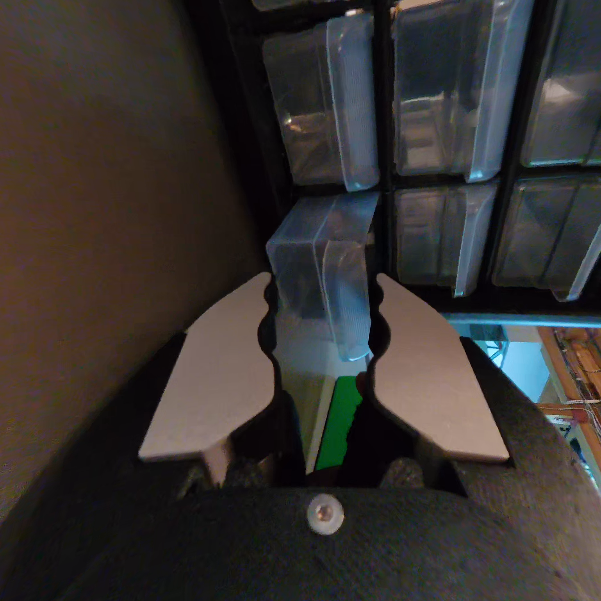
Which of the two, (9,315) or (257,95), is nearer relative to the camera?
(9,315)

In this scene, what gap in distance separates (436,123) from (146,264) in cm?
11.0

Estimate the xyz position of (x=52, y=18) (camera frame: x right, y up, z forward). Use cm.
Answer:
(-5.1, 5.8, 6.8)

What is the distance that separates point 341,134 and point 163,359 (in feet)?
0.313

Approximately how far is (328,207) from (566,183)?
9.2cm

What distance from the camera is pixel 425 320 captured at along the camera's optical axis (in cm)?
9.6

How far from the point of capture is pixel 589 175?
108 mm

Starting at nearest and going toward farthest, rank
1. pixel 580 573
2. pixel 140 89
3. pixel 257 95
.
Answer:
1. pixel 580 573
2. pixel 140 89
3. pixel 257 95

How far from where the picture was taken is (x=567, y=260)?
0.420 feet

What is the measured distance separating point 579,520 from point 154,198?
0.394ft

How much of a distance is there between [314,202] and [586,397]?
18.514 feet

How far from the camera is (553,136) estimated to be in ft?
0.341

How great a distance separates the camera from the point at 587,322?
0.443 feet

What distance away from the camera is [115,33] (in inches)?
3.25

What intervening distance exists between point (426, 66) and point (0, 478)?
152 millimetres

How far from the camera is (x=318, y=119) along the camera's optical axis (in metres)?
0.121

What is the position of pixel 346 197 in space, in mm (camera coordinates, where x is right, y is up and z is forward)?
(21, 46, 136)

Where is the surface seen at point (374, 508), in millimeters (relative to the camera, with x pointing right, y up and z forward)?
(12, -33, 50)

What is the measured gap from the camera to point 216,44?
4.19 inches

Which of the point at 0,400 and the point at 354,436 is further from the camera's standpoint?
the point at 354,436

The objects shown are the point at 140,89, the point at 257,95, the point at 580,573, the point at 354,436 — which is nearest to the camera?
the point at 580,573

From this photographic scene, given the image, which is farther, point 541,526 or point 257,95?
point 257,95

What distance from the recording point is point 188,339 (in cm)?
9.4
